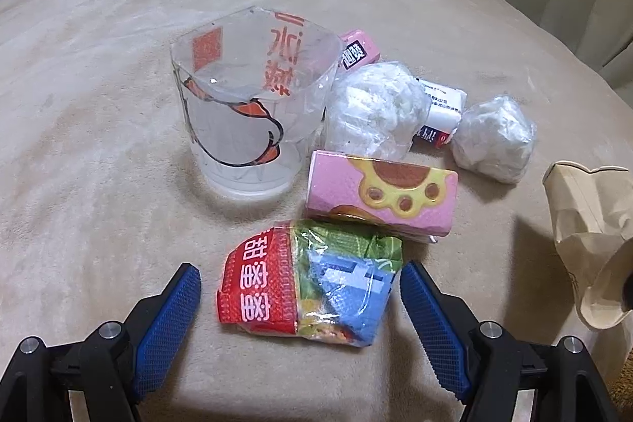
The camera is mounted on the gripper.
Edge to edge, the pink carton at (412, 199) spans 0.024 m.
